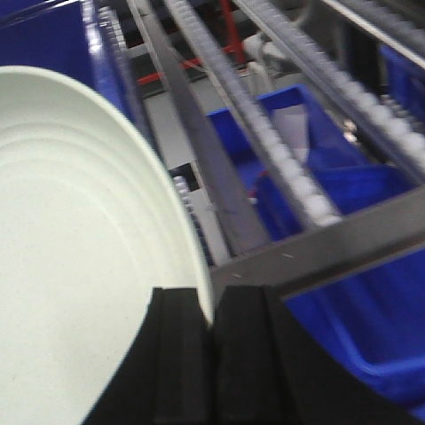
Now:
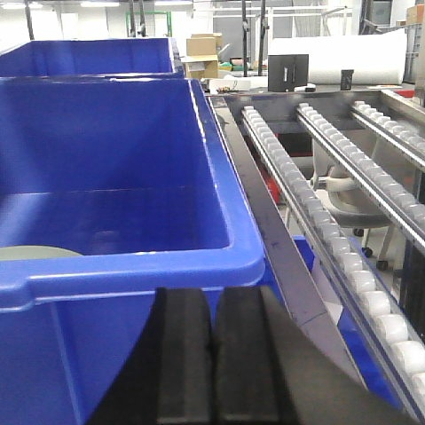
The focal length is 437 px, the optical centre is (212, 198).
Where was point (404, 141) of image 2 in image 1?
out of view
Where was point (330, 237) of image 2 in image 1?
[245, 107]
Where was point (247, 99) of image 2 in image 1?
out of view
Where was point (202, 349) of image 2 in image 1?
on the gripper
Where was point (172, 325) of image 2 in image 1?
on the gripper
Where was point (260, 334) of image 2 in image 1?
on the gripper
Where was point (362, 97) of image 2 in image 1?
out of view
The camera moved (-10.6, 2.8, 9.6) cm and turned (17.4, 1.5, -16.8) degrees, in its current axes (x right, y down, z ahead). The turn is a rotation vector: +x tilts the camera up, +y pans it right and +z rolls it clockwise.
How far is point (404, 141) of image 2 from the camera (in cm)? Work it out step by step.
Same point in image 1: out of view, so can't triangulate
Depth ≈ 84.3 cm
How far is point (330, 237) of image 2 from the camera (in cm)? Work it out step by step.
Same point in image 1: (245, 107)
Lens distortion: small
With the camera's turn undone = (245, 107) rotated by (-17.4, -1.5, 16.8) degrees = (238, 251)
Shift in x = 238 − 330 = -92 px
Pixels from centre = 238 − 212 = 26 px
Depth = (focal length × move right − pixels from centre × move ahead) ÷ shift = (437 × (-10.6) − 26 × 9.6) ÷ (-92) = (-4632.2 − 249.6) ÷ (-92) = -4881.8 ÷ (-92) = 53.1 cm
